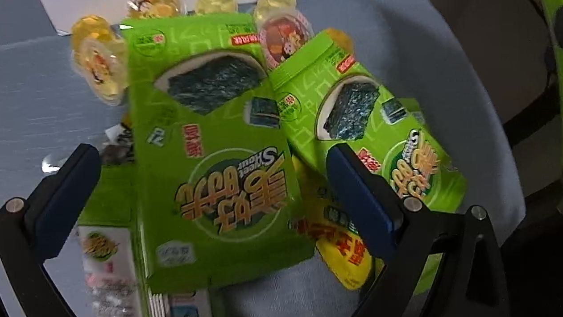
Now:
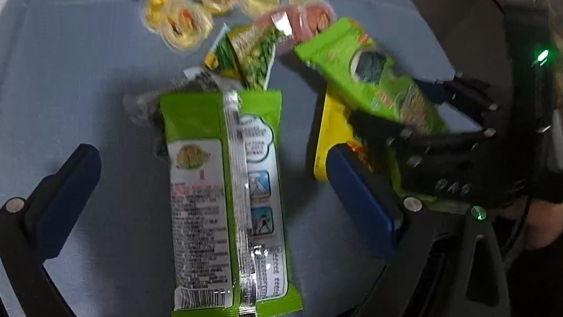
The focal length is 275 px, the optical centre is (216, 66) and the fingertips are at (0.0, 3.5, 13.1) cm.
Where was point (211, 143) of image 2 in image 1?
[120, 232]
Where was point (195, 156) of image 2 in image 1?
[102, 245]
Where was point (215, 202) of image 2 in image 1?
[128, 297]
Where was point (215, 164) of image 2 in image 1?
[125, 256]
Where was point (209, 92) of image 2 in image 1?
[125, 163]
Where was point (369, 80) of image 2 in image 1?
[348, 133]
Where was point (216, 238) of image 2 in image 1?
out of view
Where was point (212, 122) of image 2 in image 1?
[121, 206]
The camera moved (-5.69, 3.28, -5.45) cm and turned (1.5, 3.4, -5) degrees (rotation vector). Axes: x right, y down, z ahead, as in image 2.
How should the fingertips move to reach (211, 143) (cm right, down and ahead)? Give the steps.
Same point in image 1: (120, 232)
Lens distortion: too large to triangulate
Depth by eye ≈ 15.8 cm
Right of the camera = (x − centre x) × depth ÷ focal length = (211 − 216) × 15.8 ÷ 275 = -0.3 cm
Down from the camera = (y − centre y) × depth ÷ focal length = (143 − 66) × 15.8 ÷ 275 = 4.4 cm
From the fingertips = (right, down, depth) − fingertips = (-0.3, 4.4, 15.8) − (0.0, 3.5, 13.1) = (-0.3, 0.9, 2.7) cm
If I closed now, would that point be between the fingertips? no
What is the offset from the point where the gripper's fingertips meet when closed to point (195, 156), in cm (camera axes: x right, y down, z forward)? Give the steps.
Same point in image 1: (102, 245)
Lens distortion: too large to triangulate
Depth by eye ≈ 15.3 cm
Right of the camera ≈ -1.2 cm
Down from the camera ≈ 5.2 cm
From the fingertips = (right, down, depth) − fingertips = (-1.2, 5.2, 15.3) − (0.0, 3.5, 13.1) = (-1.2, 1.7, 2.2) cm
If I closed now, would that point be between the fingertips? no
